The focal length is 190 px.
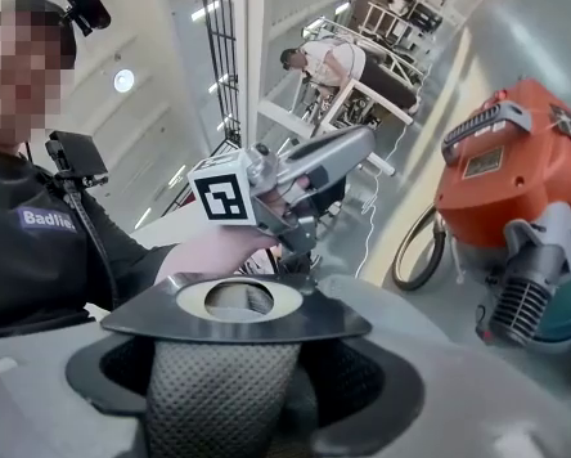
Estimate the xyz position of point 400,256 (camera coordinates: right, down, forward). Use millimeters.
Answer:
(561, 136, 925)

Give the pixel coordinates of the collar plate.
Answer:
[235,315]

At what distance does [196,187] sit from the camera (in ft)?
0.65

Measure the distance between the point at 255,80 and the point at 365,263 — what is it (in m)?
3.76

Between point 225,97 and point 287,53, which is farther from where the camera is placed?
point 225,97

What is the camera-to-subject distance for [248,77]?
3.14m

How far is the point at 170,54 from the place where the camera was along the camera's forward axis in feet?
10.38

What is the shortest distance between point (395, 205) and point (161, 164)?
798.7cm

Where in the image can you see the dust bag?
(212,425)

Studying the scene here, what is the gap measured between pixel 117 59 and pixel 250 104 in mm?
3285

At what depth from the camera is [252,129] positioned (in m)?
4.64

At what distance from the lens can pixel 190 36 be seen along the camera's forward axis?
10.936 ft

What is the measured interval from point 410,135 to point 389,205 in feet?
2.63

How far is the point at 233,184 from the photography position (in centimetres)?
18.9

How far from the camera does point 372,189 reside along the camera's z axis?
1857 mm

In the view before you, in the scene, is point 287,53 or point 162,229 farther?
point 162,229

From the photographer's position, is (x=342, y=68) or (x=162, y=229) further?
(x=162, y=229)

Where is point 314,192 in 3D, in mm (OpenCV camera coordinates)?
(31, -38, 207)

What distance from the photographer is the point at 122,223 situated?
628.1 cm
